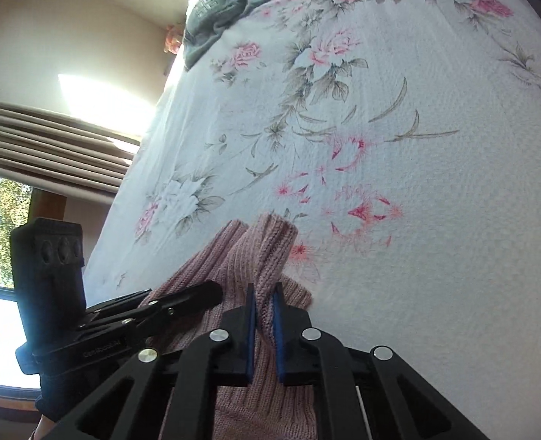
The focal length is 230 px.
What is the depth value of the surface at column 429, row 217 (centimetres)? 14.9 centimetres
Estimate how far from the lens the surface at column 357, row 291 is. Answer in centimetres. 16.2 centimetres
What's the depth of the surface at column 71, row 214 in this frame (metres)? 0.814 metres
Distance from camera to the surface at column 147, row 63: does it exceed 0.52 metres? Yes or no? yes
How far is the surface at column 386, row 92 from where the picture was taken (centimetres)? 20.9 centimetres
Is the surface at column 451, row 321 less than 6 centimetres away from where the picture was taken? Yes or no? no
